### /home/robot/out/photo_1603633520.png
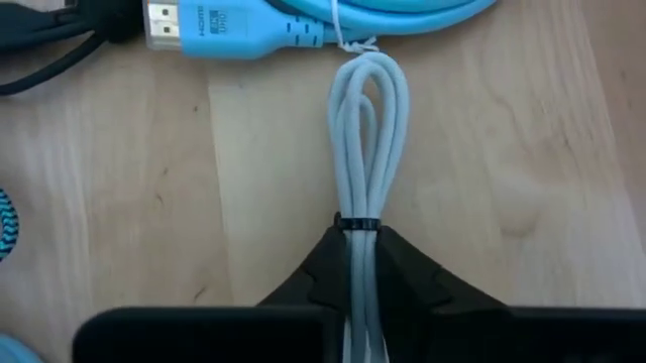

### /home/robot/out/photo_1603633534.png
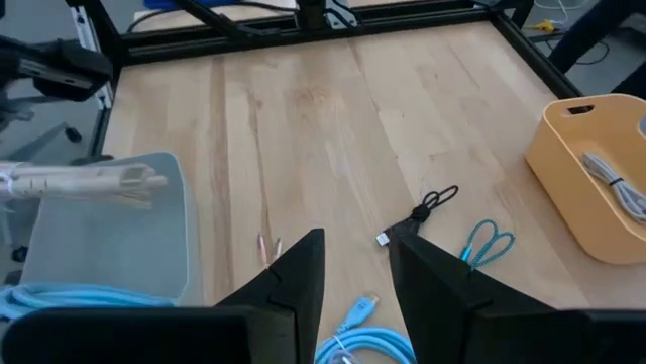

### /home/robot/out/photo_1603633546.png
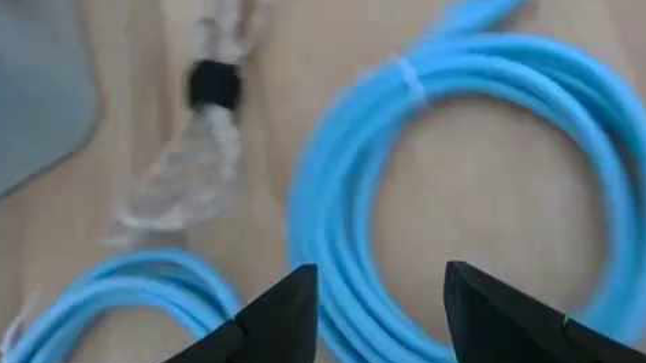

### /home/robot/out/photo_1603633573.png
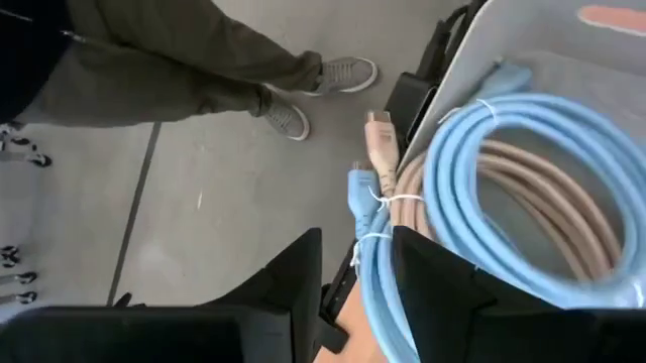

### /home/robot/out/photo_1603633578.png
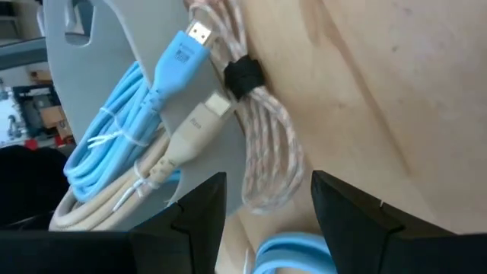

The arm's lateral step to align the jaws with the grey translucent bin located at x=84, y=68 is 172 mm to the left.
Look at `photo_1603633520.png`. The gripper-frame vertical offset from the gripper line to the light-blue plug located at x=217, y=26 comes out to 66 mm up.
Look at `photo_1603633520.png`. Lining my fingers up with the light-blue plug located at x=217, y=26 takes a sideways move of 44 mm to the left.
